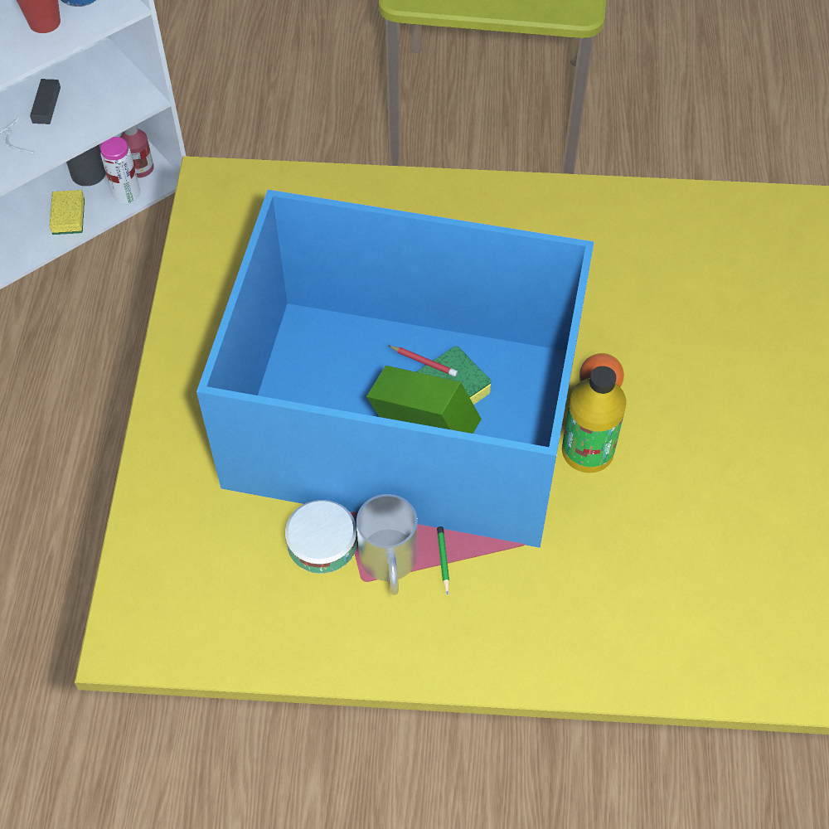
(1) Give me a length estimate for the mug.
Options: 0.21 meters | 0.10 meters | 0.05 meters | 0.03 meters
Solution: 0.10 meters
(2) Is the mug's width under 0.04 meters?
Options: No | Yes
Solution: No
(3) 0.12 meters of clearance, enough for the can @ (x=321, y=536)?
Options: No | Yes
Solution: Yes
